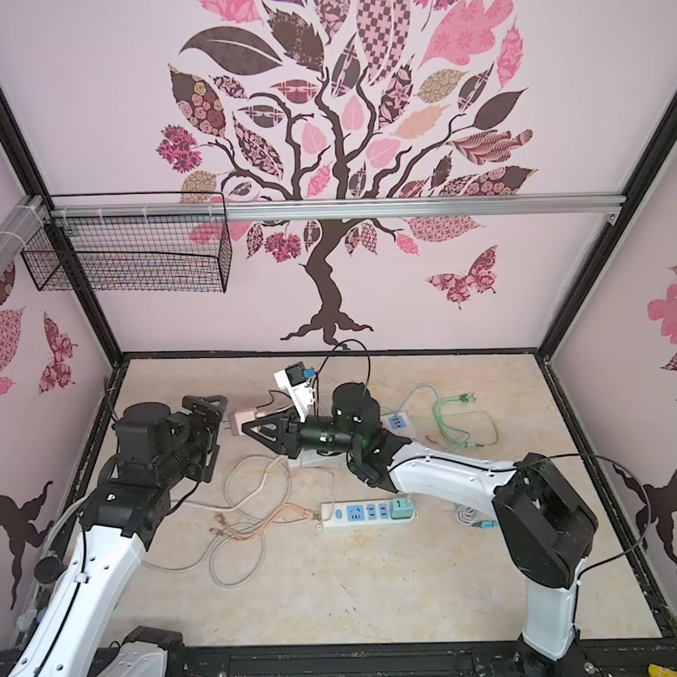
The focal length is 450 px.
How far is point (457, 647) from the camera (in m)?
0.79
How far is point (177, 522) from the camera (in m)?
0.94
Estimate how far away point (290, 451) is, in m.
0.72
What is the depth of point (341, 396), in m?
0.68
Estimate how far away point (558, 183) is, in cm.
93.9
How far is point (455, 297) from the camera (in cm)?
117.9
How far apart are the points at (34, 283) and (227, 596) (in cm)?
69.2
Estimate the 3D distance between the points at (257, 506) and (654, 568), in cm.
81.6
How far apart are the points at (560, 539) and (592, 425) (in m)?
0.75
